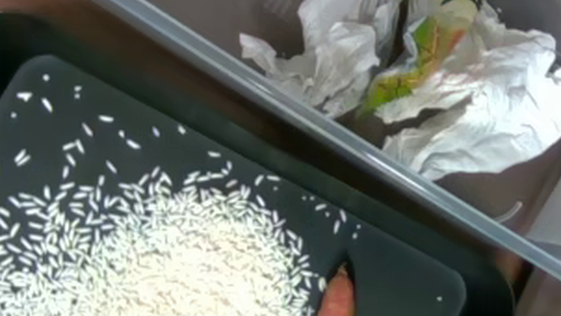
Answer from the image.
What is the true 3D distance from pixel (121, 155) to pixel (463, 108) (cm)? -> 16.4 centimetres
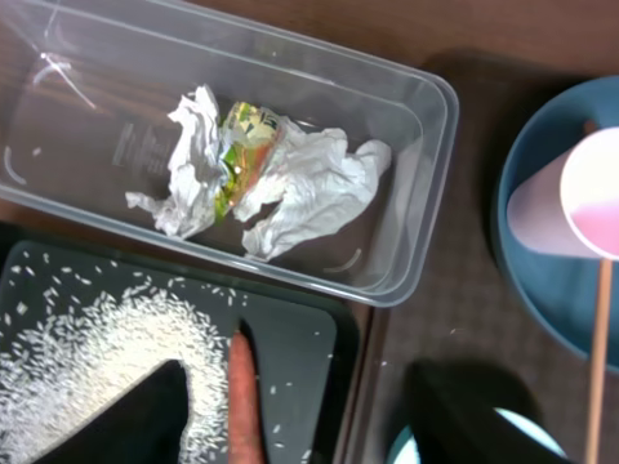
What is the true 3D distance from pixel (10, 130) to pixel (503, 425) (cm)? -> 37.4 centimetres
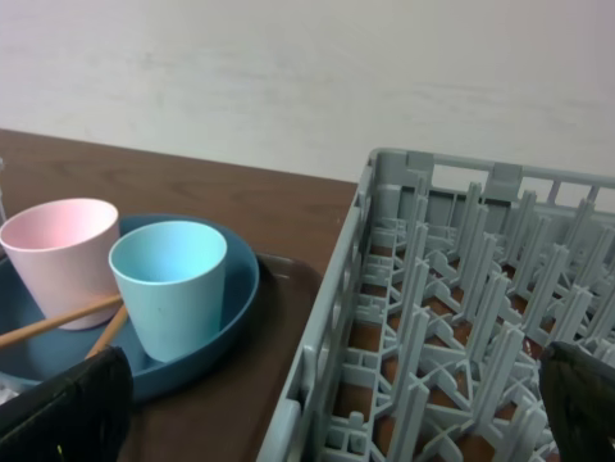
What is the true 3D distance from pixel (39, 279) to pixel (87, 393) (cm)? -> 25.4 centimetres
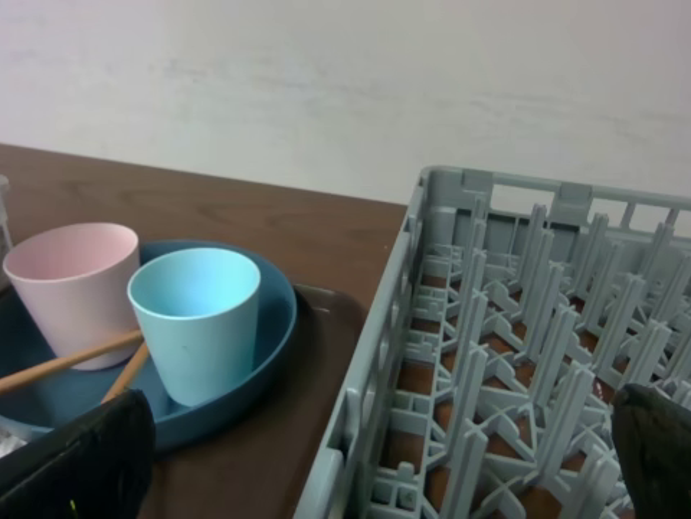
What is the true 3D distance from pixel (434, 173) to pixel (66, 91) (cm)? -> 55.3 centimetres
